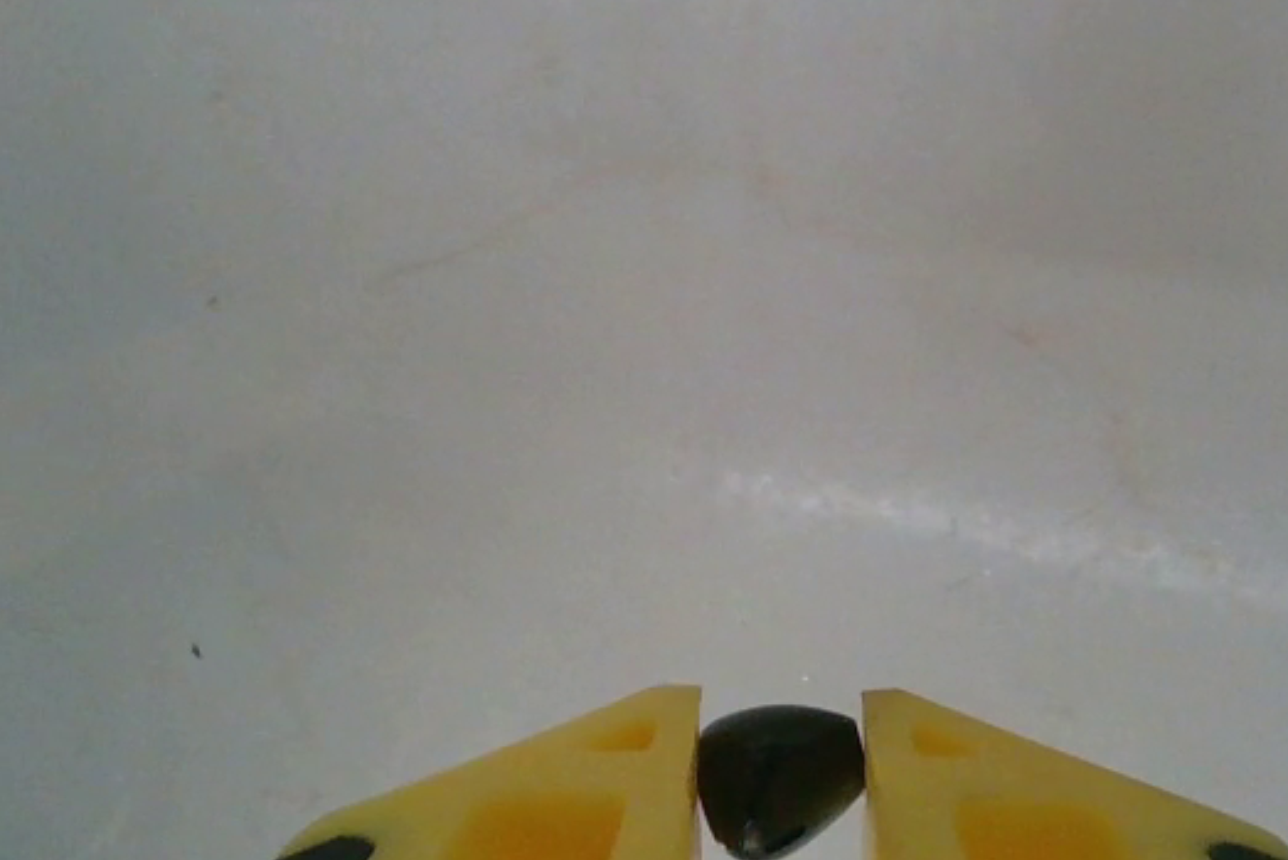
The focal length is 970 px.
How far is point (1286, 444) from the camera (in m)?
0.133
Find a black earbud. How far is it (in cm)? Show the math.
Location: (779, 779)
Endpoints: (781, 705), (781, 856)
Size in pixels = 856 - 705 = 151 px
True size ≈ 1.3 cm
Depth = focal length × true size / size in pixels = 970 × 1.3 / 151 = 8.4 cm
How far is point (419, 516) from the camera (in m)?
0.195
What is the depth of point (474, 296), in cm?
17.1
